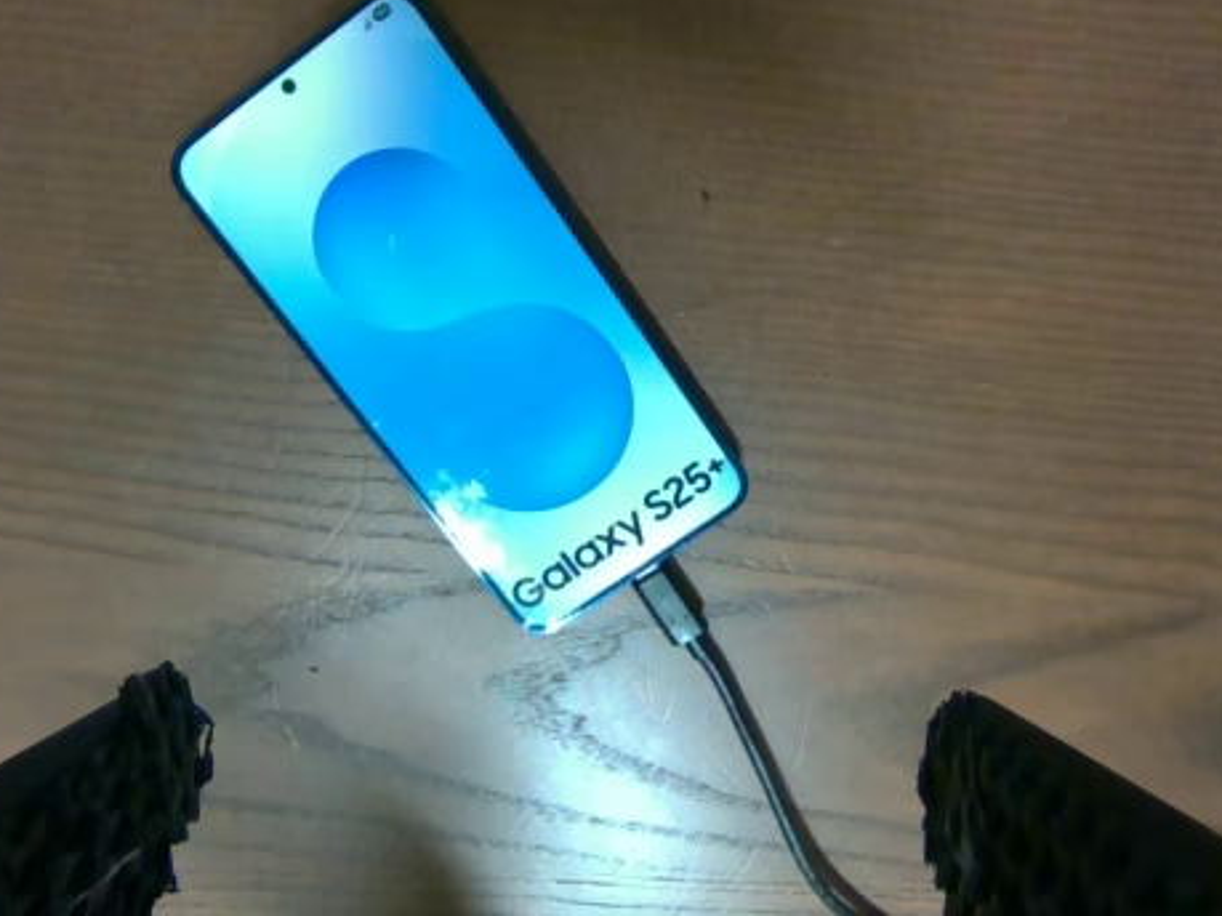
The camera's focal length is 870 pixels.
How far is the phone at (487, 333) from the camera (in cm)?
21.9
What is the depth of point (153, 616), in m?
0.244
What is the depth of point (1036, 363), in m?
0.238
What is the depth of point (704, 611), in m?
0.250
